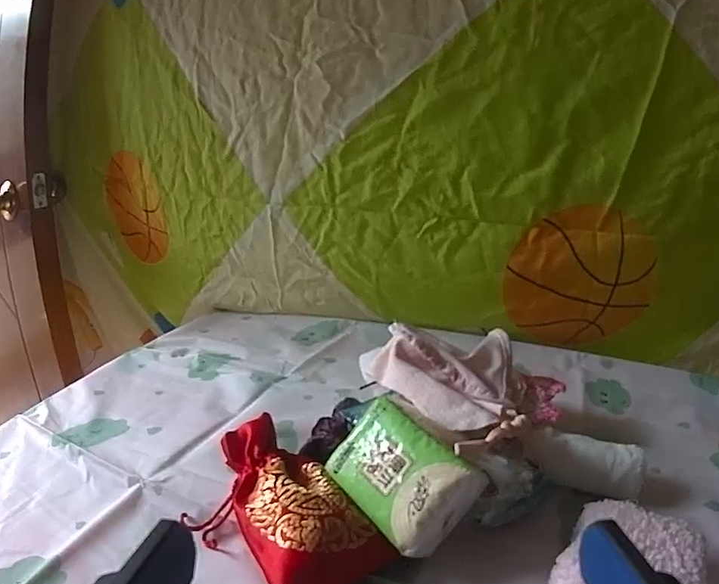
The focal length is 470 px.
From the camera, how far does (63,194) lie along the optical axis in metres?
0.675

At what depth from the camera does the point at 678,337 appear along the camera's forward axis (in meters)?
0.384

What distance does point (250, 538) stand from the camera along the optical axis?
18.6 cm

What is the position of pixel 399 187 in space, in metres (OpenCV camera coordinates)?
(0.037, -0.100, 0.433)

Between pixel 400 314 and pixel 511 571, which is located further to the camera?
pixel 400 314

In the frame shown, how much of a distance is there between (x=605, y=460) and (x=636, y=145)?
27.1 centimetres

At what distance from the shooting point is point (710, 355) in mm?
374

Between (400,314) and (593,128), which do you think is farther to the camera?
(400,314)

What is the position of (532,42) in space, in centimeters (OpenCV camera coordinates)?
(14.3, -22.8, 34.6)

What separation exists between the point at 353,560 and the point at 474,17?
0.427m

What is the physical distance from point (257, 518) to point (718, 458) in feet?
1.055

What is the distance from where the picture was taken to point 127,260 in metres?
0.654

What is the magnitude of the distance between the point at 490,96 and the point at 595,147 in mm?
101

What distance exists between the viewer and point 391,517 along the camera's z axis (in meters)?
0.187

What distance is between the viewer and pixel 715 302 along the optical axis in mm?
354

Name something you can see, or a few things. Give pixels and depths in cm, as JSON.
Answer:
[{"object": "green tissue pack", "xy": [403, 477], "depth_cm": 19.4}, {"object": "rolled white towel", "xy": [589, 462], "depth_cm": 22.5}, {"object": "table", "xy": [21, 481], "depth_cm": 24.8}]

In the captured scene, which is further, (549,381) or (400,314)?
(400,314)

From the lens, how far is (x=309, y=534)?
176 millimetres
